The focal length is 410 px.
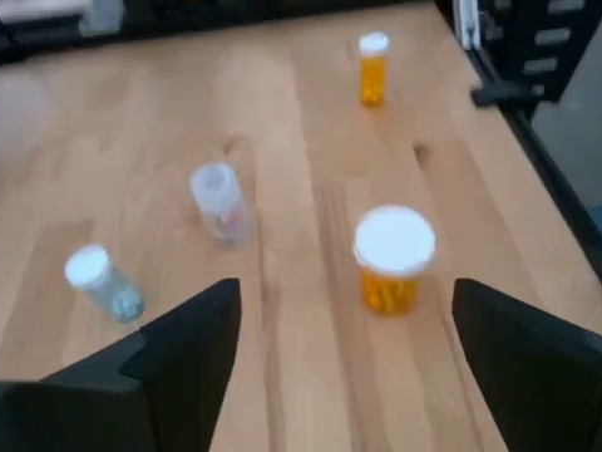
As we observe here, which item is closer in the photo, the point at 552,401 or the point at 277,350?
the point at 552,401

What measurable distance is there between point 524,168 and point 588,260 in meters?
0.091

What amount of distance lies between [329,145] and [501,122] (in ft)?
0.521

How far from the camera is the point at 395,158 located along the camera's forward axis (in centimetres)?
35.4

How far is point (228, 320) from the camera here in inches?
3.73

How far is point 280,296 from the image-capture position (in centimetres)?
28.6

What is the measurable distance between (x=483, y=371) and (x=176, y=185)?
31.8cm

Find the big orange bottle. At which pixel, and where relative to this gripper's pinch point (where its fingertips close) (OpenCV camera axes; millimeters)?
(393, 256), offset (39, -3, 113)

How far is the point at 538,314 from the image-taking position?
8.0 centimetres

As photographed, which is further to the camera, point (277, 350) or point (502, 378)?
point (277, 350)

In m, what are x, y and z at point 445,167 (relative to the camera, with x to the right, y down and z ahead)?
(0.123, -0.049, 0.343)

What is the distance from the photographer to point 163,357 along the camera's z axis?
2.57 inches

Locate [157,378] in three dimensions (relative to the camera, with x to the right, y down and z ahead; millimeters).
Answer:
(-22, 24, 62)

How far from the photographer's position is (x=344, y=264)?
0.974ft

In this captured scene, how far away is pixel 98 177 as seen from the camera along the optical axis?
0.375 m

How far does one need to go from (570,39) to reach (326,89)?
38.8 centimetres

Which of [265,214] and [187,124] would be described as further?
[187,124]

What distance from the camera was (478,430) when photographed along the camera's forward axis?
0.225 meters
